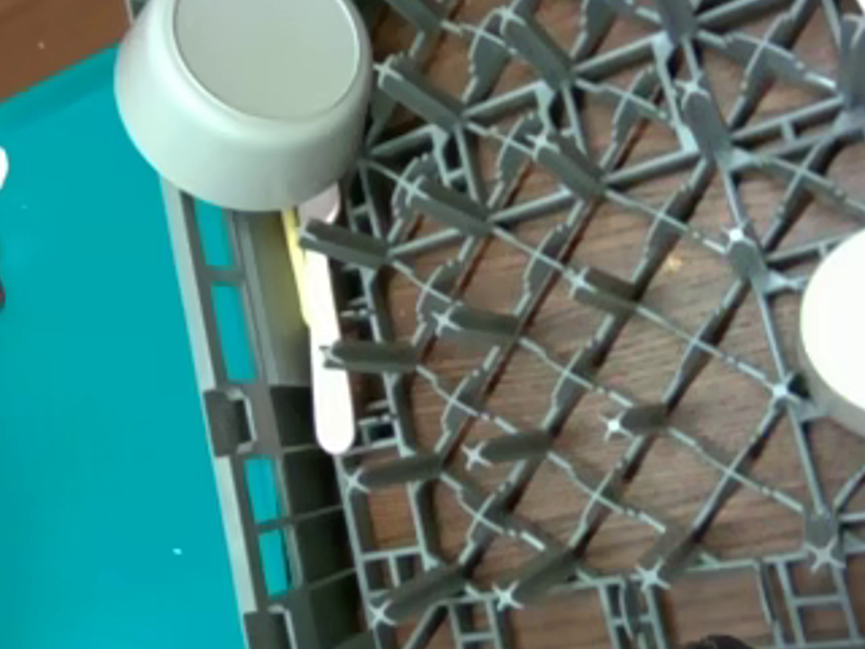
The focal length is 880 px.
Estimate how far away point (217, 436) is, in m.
0.376
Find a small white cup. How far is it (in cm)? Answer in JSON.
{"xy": [241, 79], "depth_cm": 36.0}
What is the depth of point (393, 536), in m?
0.432
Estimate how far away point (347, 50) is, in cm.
37.9
